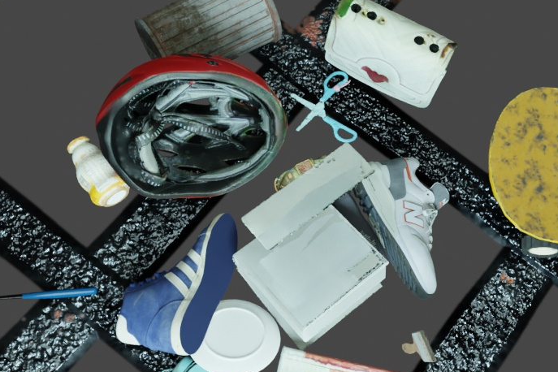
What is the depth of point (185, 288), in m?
1.04
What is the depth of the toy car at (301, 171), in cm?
117.5
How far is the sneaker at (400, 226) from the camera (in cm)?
115.7
